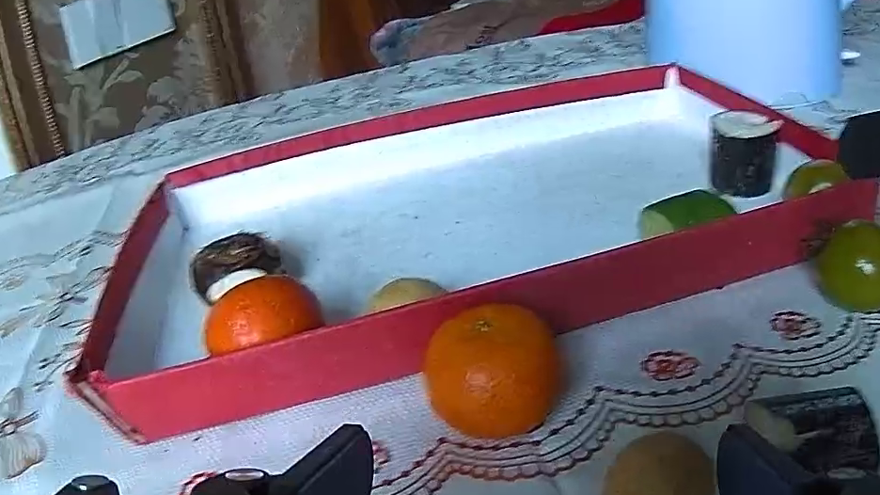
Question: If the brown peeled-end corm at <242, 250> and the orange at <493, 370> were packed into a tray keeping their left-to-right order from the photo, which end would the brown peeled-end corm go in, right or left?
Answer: Left.

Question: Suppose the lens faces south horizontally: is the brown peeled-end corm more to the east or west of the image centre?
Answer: East.

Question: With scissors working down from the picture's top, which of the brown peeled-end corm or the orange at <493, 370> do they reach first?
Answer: The brown peeled-end corm.

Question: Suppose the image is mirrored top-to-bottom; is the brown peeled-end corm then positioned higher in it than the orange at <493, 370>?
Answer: No.

